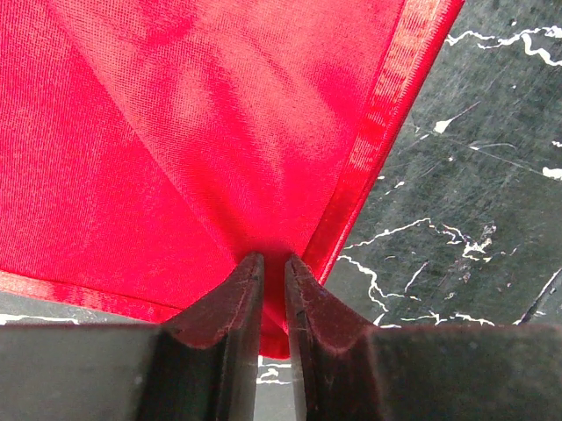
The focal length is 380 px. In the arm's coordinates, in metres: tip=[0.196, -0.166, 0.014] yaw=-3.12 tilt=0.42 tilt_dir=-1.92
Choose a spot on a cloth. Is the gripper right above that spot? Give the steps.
Cloth: at (154, 136)
Going straight down, the gripper lands at: (272, 259)
Gap right in the image ~ -0.038 m
Gap up in the image ~ 0.051 m
Image right, in the arm's axes = (cos(yaw), sin(yaw)) = (cos(-3.12), sin(-3.12)) = (-1.000, -0.022)
Image up, in the arm's axes = (-sin(yaw), cos(yaw)) = (0.022, -1.000)
Move = gap right * image right + gap up * image up = -0.038 * (-1.000, -0.022) + 0.051 * (0.022, -1.000) = (0.039, -0.050) m
Goal = tip + move = (0.196, -0.166) + (0.039, -0.050) = (0.235, -0.216) m
Distance to move = sqrt(0.039**2 + (-0.050)**2) = 0.063 m
Lined up (within 0.02 m)? 0.063 >= 0.02, so no
